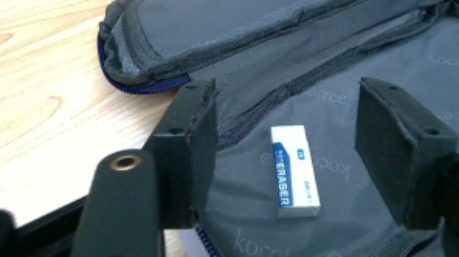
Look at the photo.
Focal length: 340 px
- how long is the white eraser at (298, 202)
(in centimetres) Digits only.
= 4.2
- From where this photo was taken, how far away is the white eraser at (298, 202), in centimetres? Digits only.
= 14.7
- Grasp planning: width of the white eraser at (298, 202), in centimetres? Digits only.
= 1.7
